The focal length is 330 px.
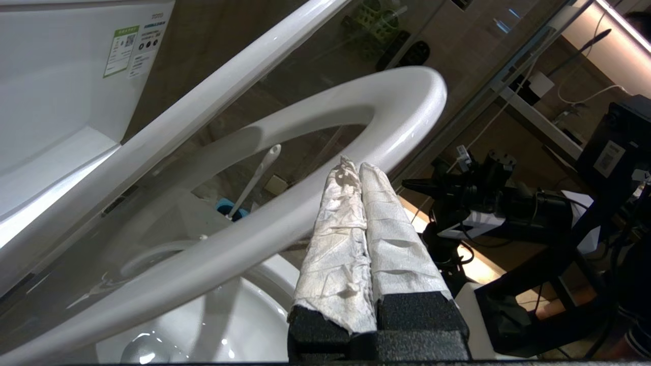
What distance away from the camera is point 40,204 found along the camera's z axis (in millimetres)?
415

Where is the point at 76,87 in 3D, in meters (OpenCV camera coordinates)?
(-0.269, -0.108, 0.343)

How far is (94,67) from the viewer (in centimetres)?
35.2

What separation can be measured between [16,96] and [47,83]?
3.0cm

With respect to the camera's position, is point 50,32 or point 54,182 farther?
point 54,182

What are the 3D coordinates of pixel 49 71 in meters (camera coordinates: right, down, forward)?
(-0.259, -0.108, 0.298)

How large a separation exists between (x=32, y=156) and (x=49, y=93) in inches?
3.38

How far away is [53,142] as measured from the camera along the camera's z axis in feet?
1.213

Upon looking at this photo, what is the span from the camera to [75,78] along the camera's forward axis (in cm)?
33.4

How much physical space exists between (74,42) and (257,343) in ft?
1.728

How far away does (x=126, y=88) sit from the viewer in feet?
1.461

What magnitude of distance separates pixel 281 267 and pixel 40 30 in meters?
0.460

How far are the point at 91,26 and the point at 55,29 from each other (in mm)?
41

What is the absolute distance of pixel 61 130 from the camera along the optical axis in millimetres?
370

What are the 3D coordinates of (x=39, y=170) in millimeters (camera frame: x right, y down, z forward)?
(-344, -21, 383)

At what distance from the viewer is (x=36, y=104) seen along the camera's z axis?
0.307 meters

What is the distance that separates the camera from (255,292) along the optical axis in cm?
62.6

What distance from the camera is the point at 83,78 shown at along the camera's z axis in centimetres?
34.6

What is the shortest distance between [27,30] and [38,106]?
8.6 cm
